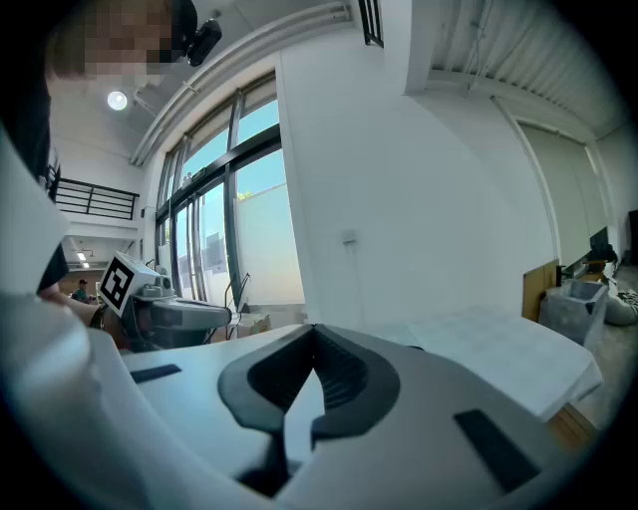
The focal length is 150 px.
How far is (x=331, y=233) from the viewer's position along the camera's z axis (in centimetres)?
98.2

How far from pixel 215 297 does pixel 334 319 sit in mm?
1626

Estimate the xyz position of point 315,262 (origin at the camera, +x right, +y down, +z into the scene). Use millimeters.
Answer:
(-21, 59, 1007)

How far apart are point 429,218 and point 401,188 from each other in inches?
10.21

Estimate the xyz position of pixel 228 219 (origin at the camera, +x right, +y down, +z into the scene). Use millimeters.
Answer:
(-1052, -399, 1595)

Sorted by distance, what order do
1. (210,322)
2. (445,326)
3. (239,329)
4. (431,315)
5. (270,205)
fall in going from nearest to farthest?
(210,322)
(445,326)
(431,315)
(239,329)
(270,205)

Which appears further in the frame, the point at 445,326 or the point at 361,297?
the point at 361,297

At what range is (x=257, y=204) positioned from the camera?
1.537 meters

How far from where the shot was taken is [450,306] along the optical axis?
0.749 metres

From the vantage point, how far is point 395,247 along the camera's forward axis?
34.15 inches

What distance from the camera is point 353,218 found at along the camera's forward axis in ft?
3.100

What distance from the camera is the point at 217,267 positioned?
167.9 cm

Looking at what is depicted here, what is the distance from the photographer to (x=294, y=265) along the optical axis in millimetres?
1390

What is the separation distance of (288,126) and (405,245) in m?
1.374

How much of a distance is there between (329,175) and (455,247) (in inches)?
37.76

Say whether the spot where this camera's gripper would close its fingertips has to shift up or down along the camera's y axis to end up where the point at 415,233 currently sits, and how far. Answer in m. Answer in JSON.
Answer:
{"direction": "up", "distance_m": 0.177}

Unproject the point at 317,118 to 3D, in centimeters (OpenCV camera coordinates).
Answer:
(-1.0, -115.8, 103.1)

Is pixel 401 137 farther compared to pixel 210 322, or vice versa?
pixel 401 137

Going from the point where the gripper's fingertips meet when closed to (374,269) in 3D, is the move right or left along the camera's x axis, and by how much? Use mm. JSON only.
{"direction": "right", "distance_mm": 352}

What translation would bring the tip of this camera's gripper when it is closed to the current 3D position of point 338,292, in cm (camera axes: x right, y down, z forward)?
(13.6, 19.9, 85.4)

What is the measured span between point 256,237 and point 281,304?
2.426 ft

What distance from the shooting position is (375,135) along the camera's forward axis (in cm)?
90.1

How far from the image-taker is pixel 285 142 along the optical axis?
1.091 m

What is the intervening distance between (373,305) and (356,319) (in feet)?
0.474

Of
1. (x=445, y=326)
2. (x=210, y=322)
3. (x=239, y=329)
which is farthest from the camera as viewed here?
(x=239, y=329)

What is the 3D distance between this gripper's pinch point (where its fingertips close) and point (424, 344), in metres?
0.554

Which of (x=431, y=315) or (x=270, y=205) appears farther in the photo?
(x=270, y=205)
